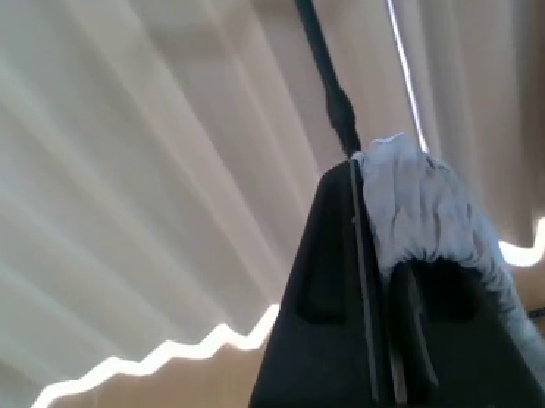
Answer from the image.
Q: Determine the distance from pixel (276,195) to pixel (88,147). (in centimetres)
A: 34.1 centimetres.
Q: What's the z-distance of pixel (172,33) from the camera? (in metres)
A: 0.712 metres.
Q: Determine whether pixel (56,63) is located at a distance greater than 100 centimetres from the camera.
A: No.
